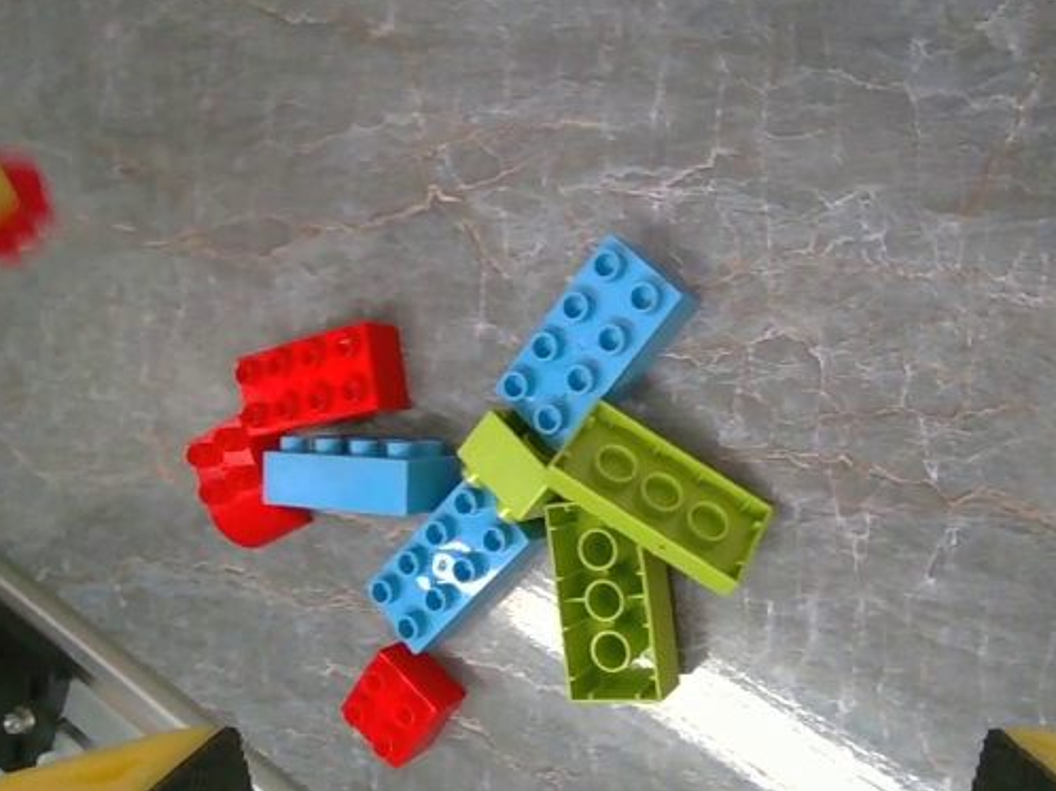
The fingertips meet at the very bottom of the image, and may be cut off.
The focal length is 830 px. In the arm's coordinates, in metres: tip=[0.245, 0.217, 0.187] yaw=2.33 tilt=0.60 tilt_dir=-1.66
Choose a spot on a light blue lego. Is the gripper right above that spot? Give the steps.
Light blue lego: at (620, 312)
Going straight down, the gripper lands at: (846, 563)
Gap right in the picture ≈ -0.065 m
Gap up in the picture ≈ 0.077 m
Picture right, in the arm's axes = (cos(yaw), sin(yaw)) = (cos(2.33), sin(2.33)) = (-0.688, 0.725)
Picture up, in the arm's axes = (-sin(yaw), cos(yaw)) = (-0.725, -0.688)
Move = gap right * picture right + gap up * picture up = -0.065 * (-0.688, 0.725) + 0.077 * (-0.725, -0.688) = (-0.011, -0.100) m
New position = tip + move = (0.245, 0.217) + (-0.011, -0.100) = (0.234, 0.117) m
Length of the move = sqrt((-0.011)^2 + (-0.100)^2) = 0.101 m
Lined up (within 0.02 m)? 0.101 >= 0.02, so no
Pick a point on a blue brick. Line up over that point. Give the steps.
Blue brick: at (323, 473)
Going straight down, the gripper lands at: (846, 563)
Gap right in the picture ≈ -0.172 m
Gap up in the picture ≈ 0.027 m
Picture right, in the arm's axes = (cos(yaw), sin(yaw)) = (cos(2.33), sin(2.33)) = (-0.688, 0.725)
Picture up, in the arm's axes = (-sin(yaw), cos(yaw)) = (-0.725, -0.688)
Move = gap right * picture right + gap up * picture up = -0.172 * (-0.688, 0.725) + 0.027 * (-0.725, -0.688) = (0.099, -0.143) m
New position = tip + move = (0.245, 0.217) + (0.099, -0.143) = (0.344, 0.074) m
Length of the move = sqrt(0.099^2 + (-0.143)^2) = 0.174 m
Lined up before moving (within 0.02 m)? 0.174 >= 0.02, so no
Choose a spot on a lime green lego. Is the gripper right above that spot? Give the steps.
Lime green lego: at (609, 579)
Going straight down, the gripper lands at: (846, 563)
Gap right in the picture ≈ -0.068 m
Gap up in the picture ≈ -0.005 m
Picture right, in the arm's axes = (cos(yaw), sin(yaw)) = (cos(2.33), sin(2.33)) = (-0.688, 0.725)
Picture up, in the arm's axes = (-sin(yaw), cos(yaw)) = (-0.725, -0.688)
Move = gap right * picture right + gap up * picture up = -0.068 * (-0.688, 0.725) + (-0.005) * (-0.725, -0.688) = (0.050, -0.046) m
New position = tip + move = (0.245, 0.217) + (0.050, -0.046) = (0.295, 0.171) m
Length of the move = sqrt(0.050^2 + (-0.046)^2) = 0.068 m
Lined up (within 0.02 m)? 0.068 >= 0.02, so no
